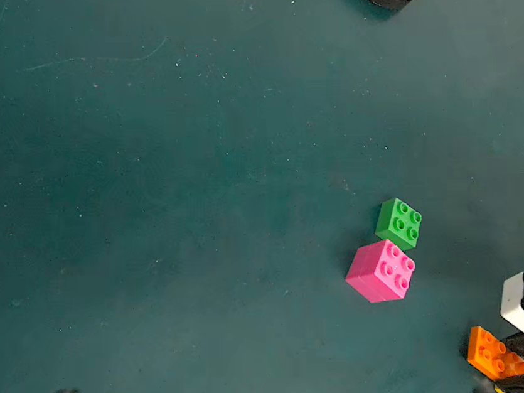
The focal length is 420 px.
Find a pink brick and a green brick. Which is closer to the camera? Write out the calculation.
Pink brick: pixel (380, 272), depth ~ 31.6 cm
Green brick: pixel (396, 219), depth ~ 36.2 cm
Comparison: 31.6 < 36.2
Closer: pink brick
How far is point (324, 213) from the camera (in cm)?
35.1
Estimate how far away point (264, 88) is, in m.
0.361
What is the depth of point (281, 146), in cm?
35.1
